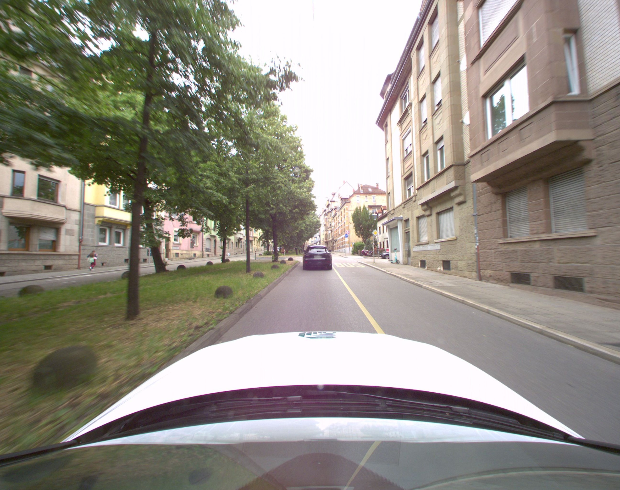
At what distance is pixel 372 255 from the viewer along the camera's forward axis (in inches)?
1467

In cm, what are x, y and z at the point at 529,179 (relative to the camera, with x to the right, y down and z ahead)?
(657, -194, 707)

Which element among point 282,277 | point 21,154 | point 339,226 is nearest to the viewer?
point 21,154

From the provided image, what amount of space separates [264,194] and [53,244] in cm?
1772

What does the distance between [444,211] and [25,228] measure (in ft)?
83.7

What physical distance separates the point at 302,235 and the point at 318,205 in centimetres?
1989

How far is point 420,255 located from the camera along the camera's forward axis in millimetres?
15083

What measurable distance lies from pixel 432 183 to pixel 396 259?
761cm

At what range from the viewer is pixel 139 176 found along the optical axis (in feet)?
15.3

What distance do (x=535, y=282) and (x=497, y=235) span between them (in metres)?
2.07

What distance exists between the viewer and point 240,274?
38.4 ft

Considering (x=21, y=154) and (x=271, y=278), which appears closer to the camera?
(x=21, y=154)

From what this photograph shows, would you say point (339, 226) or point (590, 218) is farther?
point (339, 226)

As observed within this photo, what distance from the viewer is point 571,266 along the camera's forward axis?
19.7 ft

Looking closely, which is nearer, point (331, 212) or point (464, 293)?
point (464, 293)

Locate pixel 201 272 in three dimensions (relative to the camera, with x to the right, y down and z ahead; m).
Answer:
(-6.07, 1.53, 12.42)

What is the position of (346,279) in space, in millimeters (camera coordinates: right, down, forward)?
(1446, 1615, 10469)

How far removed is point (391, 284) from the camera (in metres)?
9.43

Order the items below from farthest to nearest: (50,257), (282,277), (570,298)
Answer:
(50,257)
(282,277)
(570,298)

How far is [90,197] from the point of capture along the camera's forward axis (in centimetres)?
1884

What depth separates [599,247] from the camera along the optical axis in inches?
212

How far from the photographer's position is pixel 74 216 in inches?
691

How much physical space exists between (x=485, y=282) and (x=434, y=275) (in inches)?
107
